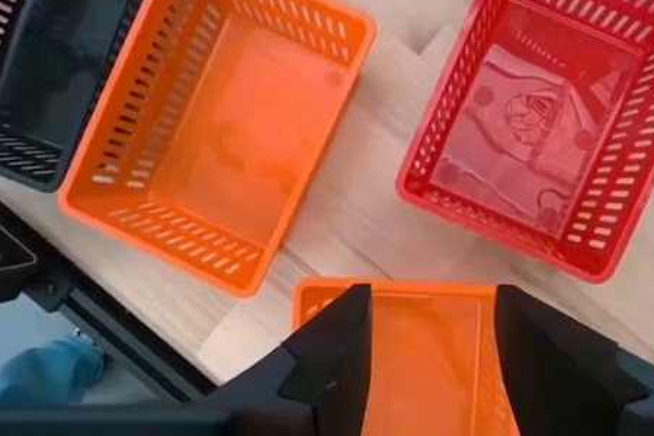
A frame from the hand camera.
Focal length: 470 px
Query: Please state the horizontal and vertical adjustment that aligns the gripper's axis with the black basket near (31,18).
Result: Left by 237 mm; up by 74 mm
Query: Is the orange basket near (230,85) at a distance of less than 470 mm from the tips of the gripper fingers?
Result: Yes
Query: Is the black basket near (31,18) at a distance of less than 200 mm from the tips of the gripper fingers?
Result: No
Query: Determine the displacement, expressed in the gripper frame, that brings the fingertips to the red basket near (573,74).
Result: Right by 96 mm; up by 41 mm; forward by 196 mm
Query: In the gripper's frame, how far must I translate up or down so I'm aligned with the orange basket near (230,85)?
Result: Up by 34 mm
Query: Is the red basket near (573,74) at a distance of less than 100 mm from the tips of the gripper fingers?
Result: No
